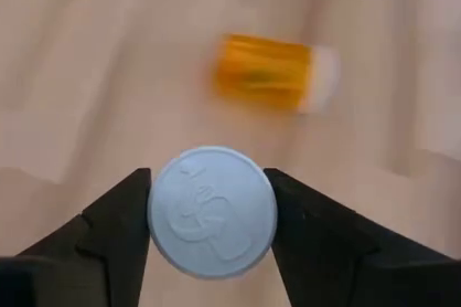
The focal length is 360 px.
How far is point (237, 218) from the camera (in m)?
0.087
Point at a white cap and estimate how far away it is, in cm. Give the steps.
Location: (213, 210)
Endpoints: (212, 147), (212, 277)
Span in pixels = 277 - 147 = 130 px
Actual span ≈ 3.1 cm
Depth = focal length · actual span / span in pixels = 360 · 3.1 / 130 = 8.6 cm
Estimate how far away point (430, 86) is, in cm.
27.3
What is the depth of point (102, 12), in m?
0.260
